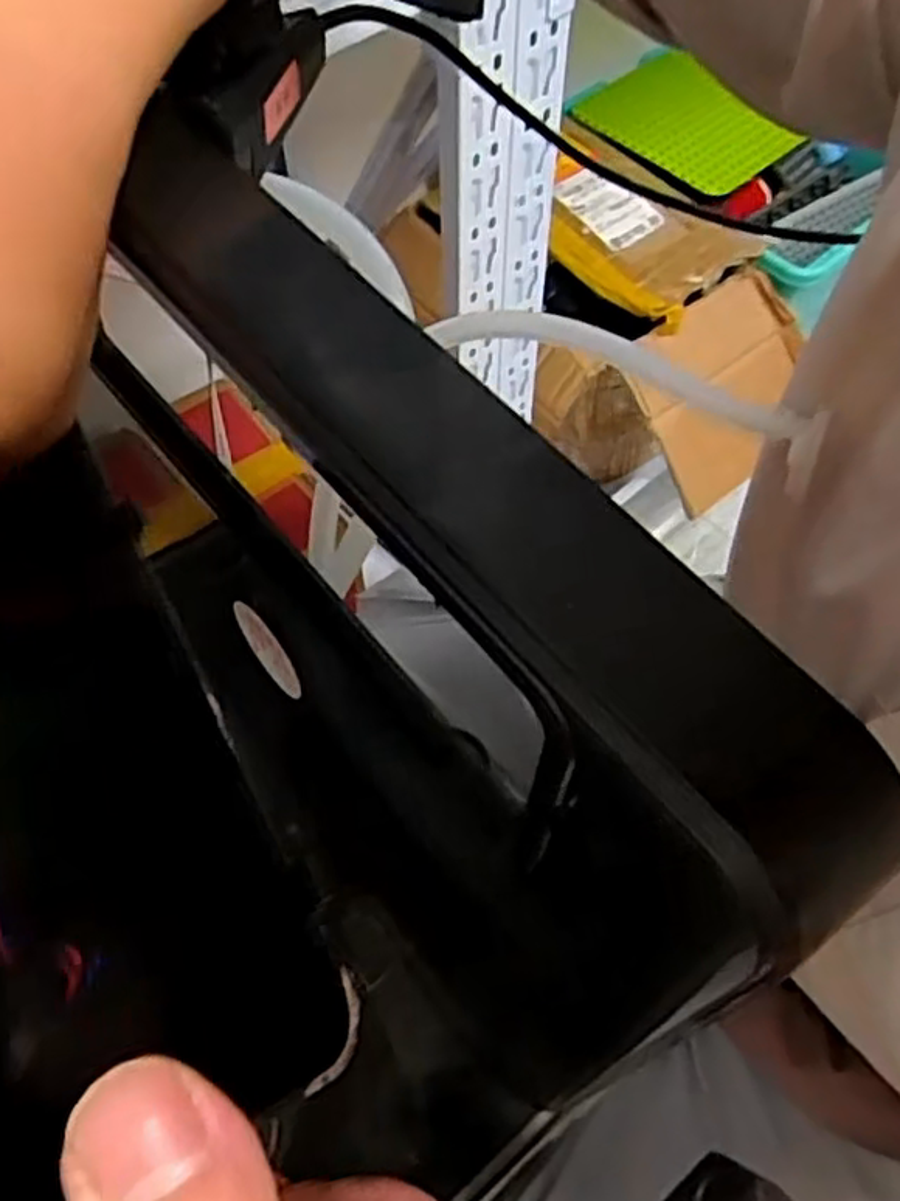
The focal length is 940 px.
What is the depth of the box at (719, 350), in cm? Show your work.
Opposite edges: (654, 437), (800, 332)
Real span ≈ 20.7 cm
Span in the image = sqrt((800 - 654)^2 + (437 - 332)^2) = 180 px
Depth = focal length * real span / span in the image = 940 * 20.7 / 180 = 108.1 cm
